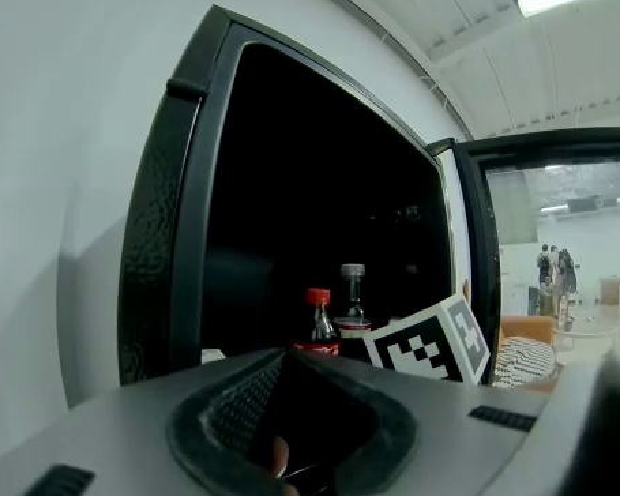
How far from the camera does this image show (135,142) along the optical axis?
317 millimetres

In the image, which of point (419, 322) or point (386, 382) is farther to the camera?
point (419, 322)

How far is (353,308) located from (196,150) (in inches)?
11.93

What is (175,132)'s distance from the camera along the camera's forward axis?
0.250 ft

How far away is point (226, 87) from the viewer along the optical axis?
0.307 ft

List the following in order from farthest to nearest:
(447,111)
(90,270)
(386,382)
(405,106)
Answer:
(447,111)
(405,106)
(90,270)
(386,382)

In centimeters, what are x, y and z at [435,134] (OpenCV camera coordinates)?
(105.5, -92.9, 148.3)

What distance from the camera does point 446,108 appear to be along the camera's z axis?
2059 millimetres

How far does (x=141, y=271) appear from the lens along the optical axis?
6.6 cm

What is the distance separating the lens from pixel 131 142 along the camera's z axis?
12.25 inches

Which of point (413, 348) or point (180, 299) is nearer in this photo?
point (180, 299)

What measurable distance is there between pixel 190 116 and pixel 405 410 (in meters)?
0.144

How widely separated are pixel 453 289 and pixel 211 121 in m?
0.353

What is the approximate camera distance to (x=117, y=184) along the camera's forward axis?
0.973ft

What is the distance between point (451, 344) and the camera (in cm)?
12.4

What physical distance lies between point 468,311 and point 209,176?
205 millimetres

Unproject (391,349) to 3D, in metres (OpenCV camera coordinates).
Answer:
(0.063, 0.076, 0.145)

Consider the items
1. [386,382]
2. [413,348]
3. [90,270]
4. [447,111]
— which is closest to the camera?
[386,382]

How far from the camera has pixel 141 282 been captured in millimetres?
65

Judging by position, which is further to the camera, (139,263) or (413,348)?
(413,348)

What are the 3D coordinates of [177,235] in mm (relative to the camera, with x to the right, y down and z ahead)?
(-54, -6, 75)

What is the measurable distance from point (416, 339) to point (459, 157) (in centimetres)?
28.1

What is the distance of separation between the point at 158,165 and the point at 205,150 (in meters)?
0.023
